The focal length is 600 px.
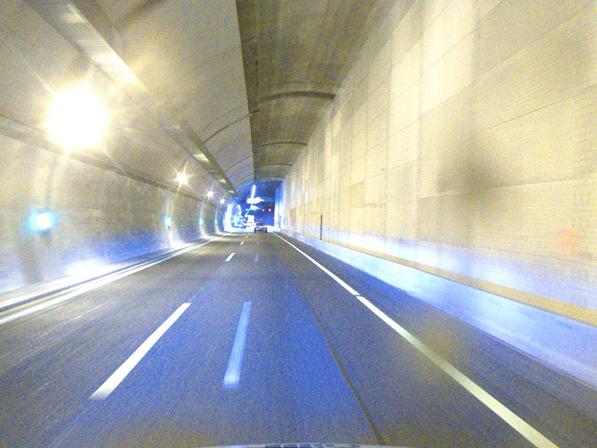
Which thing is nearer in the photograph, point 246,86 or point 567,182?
point 567,182

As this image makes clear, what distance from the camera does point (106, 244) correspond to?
66.4 ft

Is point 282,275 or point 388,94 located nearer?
point 282,275

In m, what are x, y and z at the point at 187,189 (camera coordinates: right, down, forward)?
(-7.48, -2.24, 40.46)

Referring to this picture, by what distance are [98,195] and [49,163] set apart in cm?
487

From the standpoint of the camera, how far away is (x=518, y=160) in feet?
31.5

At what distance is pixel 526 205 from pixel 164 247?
954 inches

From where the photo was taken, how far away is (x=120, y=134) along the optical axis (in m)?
19.4

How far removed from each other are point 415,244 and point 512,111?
6359mm

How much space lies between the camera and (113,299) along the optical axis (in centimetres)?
1147

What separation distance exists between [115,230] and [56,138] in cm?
783

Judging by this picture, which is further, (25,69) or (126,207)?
(126,207)

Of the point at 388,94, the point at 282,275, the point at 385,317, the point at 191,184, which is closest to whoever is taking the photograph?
the point at 385,317

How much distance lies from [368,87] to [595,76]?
16.7 meters

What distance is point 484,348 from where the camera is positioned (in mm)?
7382

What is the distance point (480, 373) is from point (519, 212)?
3988 mm

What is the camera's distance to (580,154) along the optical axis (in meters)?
7.75

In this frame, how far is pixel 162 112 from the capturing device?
20.4 m

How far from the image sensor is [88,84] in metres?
14.6

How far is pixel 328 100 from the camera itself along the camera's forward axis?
3456cm

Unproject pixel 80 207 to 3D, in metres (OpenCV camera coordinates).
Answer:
(-6.46, -0.48, 17.70)

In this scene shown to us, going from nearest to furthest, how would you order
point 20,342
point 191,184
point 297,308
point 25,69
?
point 20,342 < point 297,308 < point 25,69 < point 191,184

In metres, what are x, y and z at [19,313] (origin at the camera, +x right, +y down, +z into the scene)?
(-4.52, 1.38, 9.63)
